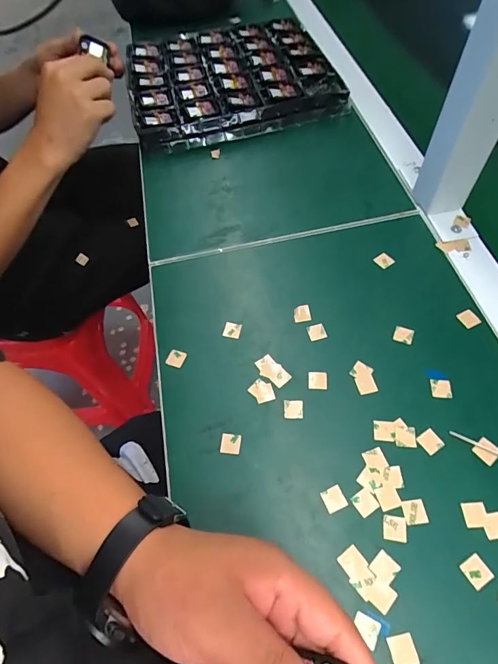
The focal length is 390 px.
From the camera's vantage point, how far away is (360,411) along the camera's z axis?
1.037ft

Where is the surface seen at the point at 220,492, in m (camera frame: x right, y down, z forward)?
(-0.021, 0.120, 0.289)

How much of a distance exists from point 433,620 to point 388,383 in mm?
161

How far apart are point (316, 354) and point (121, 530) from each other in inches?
7.99

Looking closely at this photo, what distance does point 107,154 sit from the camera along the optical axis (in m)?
0.669

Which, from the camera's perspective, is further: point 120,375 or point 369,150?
point 120,375

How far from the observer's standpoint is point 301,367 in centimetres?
34.1

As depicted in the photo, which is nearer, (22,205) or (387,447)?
(387,447)

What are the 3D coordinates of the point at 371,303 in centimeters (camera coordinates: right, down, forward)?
(11.7, -2.8, 37.2)

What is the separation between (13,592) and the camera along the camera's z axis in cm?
18.5

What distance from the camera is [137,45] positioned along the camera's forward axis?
0.575m

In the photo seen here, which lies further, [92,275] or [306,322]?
[92,275]

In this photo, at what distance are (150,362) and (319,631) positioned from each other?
35.90 inches

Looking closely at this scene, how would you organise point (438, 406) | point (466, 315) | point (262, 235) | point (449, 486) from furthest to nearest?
point (262, 235)
point (466, 315)
point (438, 406)
point (449, 486)

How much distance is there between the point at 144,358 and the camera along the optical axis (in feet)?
3.459

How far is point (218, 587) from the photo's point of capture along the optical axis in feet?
0.641

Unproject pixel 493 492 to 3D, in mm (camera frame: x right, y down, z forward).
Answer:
(175, 114, 278)

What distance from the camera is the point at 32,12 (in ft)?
1.317

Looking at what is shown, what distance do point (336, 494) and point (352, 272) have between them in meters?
0.214

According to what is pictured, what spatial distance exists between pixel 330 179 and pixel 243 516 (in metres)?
0.371

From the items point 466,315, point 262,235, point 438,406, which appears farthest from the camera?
point 262,235

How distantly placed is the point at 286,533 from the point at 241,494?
4.0 cm

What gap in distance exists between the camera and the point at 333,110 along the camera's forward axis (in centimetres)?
51.6
